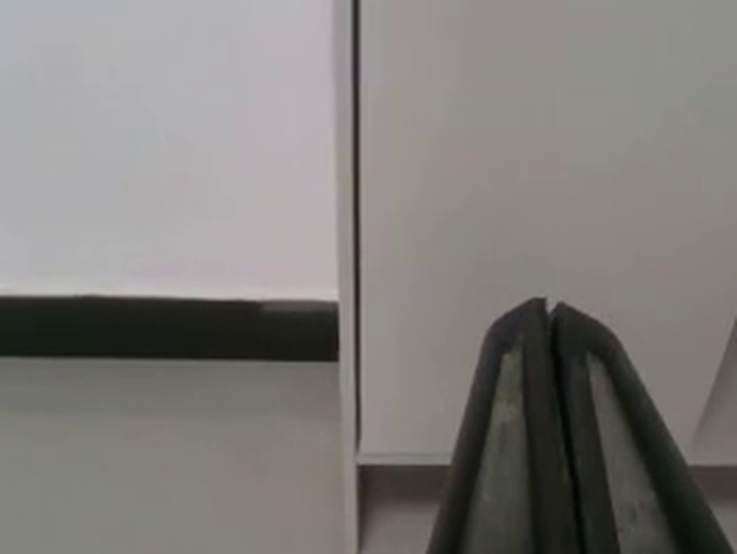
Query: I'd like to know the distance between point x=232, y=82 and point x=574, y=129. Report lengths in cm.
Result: 39.0 centimetres
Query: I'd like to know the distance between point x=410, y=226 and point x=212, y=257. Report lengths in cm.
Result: 40.1 centimetres
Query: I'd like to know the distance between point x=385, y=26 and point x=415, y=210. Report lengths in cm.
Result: 11.9 centimetres
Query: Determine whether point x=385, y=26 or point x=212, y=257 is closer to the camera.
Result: point x=385, y=26
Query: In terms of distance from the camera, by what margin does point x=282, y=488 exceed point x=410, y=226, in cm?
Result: 29.5 centimetres
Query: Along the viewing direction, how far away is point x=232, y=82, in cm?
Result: 84.2 centimetres
